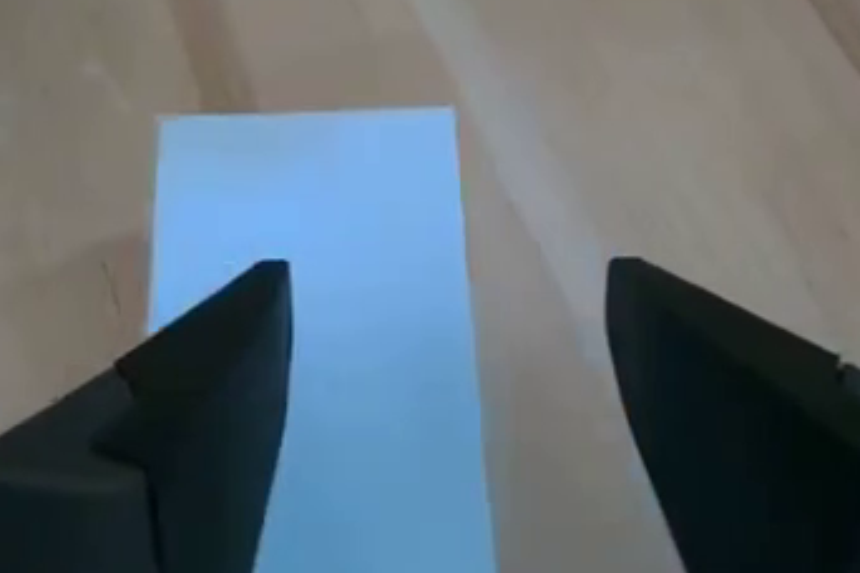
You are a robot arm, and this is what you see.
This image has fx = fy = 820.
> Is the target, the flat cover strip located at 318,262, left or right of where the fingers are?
left
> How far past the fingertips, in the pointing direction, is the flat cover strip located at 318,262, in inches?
1.0 inches
